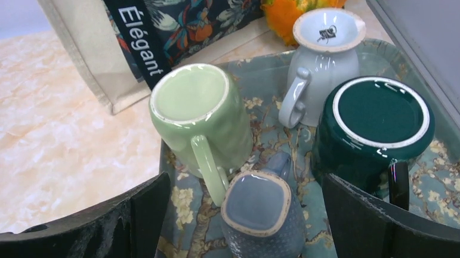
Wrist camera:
Which way should the camera pan to push the dark green mug seen at (x=374, y=130) further from the centre of the view, left or right?
left
Suppose the patterned tray seen at (x=457, y=199) gets flicked horizontally so it leaves the picture as soon as possible. Does it go left or right?
right
If this photo were printed as a transparency, would the dark green mug seen at (x=374, y=130) appear on the left or right when viewed face-down?
left
Turn the image upside down: which of the blue textured mug seen at (x=262, y=223) or the dark green mug seen at (x=374, y=130) would now appear higher?
the blue textured mug
